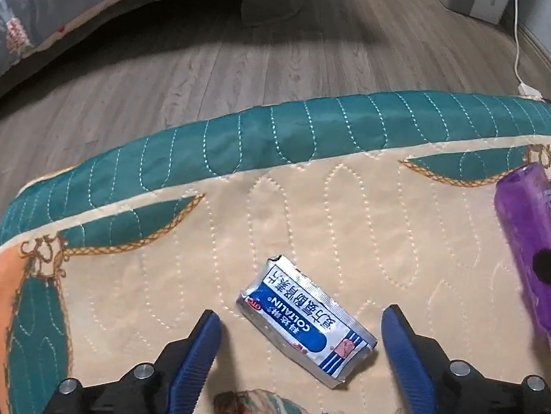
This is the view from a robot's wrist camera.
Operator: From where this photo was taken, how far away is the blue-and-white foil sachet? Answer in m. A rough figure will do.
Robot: 0.11
